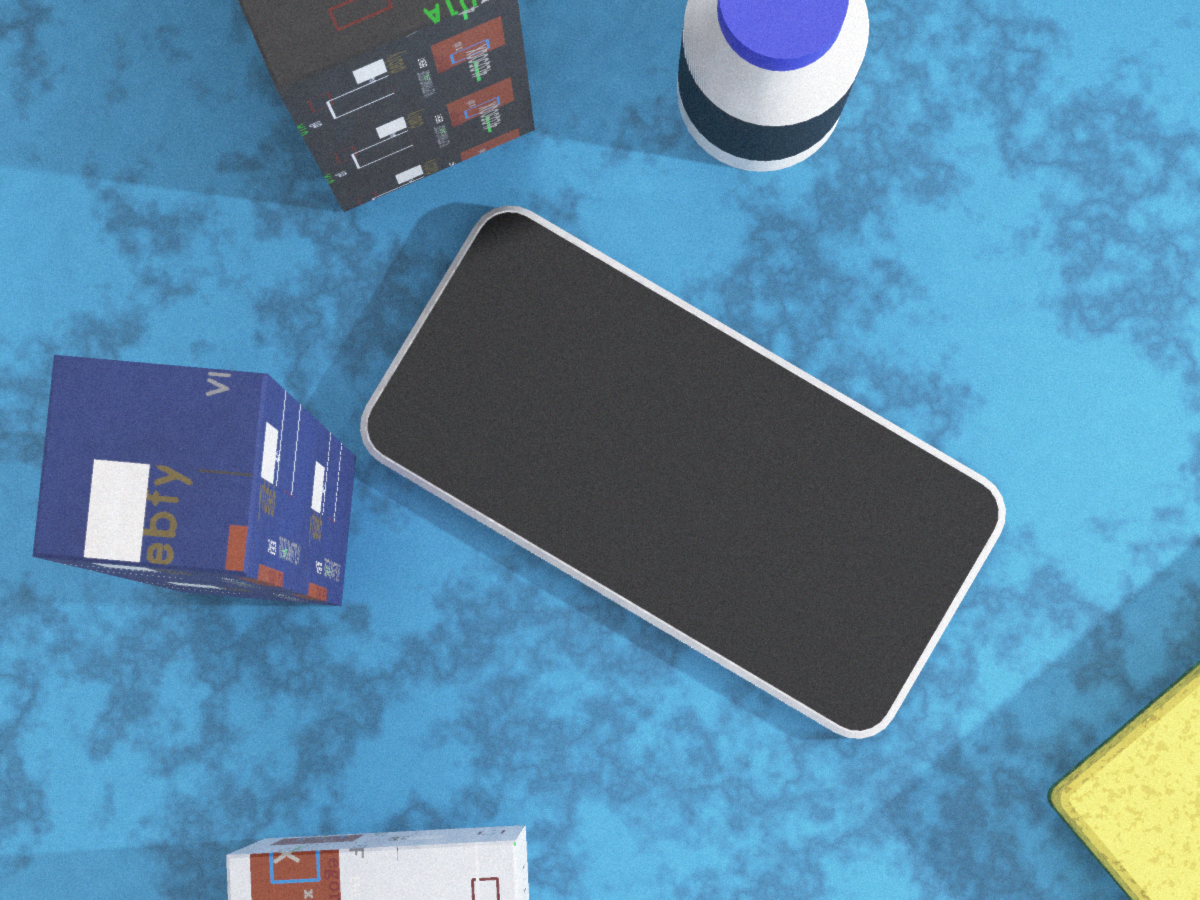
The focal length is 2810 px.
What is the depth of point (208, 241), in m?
0.743
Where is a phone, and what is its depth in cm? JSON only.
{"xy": [683, 471], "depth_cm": 72.9}
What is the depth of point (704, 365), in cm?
73.1
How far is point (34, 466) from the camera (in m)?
0.738
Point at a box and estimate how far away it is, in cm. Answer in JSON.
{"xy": [192, 482], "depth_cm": 54.3}
